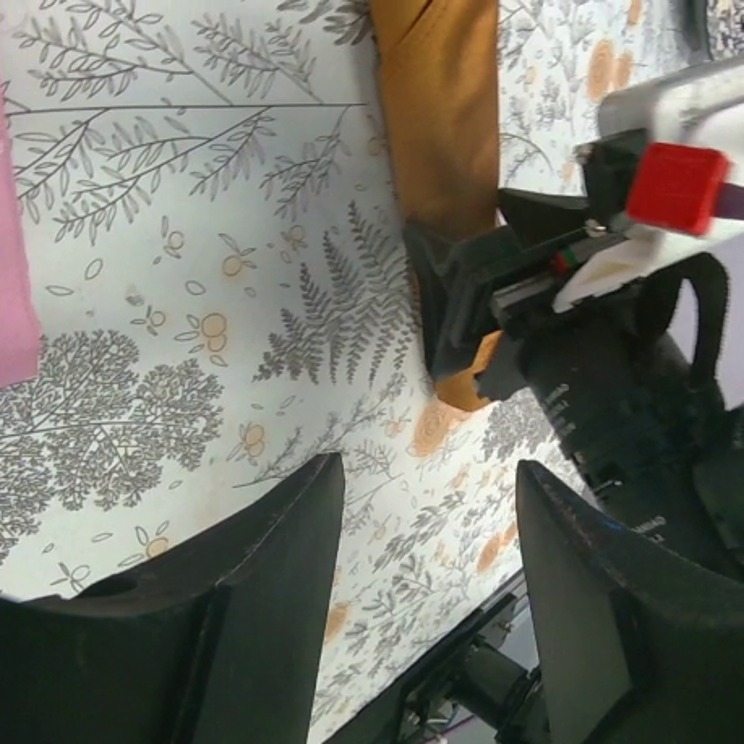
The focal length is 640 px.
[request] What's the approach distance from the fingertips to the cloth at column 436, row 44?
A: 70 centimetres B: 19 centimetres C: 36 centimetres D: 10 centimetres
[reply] B
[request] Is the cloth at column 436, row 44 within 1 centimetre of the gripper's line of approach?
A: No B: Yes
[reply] A
